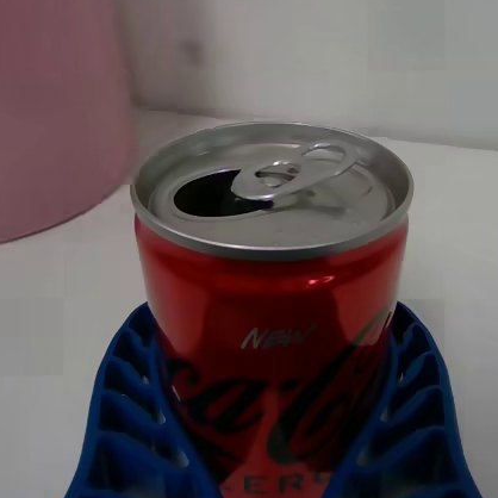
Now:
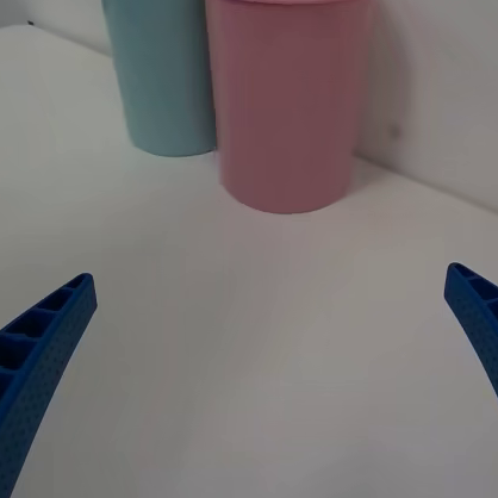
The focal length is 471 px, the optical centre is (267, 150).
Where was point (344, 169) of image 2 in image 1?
[116, 130]
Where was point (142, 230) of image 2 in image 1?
out of view
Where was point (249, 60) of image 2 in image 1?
out of view
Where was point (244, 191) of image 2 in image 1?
out of view
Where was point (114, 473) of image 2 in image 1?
out of view
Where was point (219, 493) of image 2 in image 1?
out of view
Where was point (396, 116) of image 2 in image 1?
[184, 26]
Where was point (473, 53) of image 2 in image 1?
out of view
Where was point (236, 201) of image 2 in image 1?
out of view
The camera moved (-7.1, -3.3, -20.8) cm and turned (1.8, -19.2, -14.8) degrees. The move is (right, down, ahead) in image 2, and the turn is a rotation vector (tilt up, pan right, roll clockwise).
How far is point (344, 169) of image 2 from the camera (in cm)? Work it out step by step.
In image 1: (116, 130)
Lens distortion: small
With the camera's turn undone = (116, 130) rotated by (-1.8, 19.2, 14.8) degrees = (285, 129)
Parallax in x = 285 - 344 = -59 px
Pixels from centre = 285 - 267 = 18 px
Depth = (focal length * move right - pixels from centre * move ahead) / parallax = (471 * (-7.1) - 18 * (-20.8)) / (-59) = (-3344.1 - (-374.4)) / (-59) = -2969.7 / (-59) = 50.3 cm
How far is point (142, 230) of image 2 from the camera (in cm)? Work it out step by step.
In image 1: out of view, so can't triangulate
Estimated depth: about 46.2 cm
